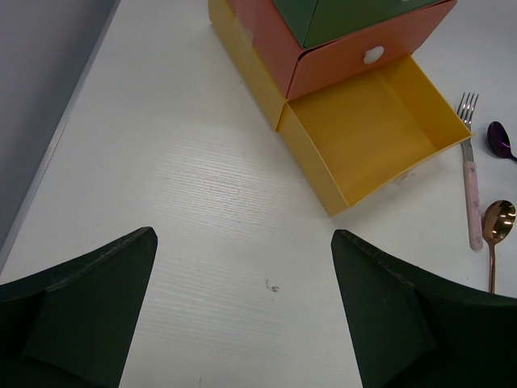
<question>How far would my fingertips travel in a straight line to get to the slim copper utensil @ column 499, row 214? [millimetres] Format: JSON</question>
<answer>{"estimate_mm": 374}</answer>
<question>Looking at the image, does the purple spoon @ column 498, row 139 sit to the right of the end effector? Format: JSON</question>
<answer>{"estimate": true}</answer>
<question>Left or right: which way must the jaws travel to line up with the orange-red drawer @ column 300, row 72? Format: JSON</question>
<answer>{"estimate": "right"}</answer>
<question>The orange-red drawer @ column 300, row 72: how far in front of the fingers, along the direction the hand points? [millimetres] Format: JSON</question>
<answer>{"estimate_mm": 191}</answer>
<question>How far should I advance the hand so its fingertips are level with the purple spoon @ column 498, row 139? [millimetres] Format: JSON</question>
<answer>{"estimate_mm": 241}</answer>
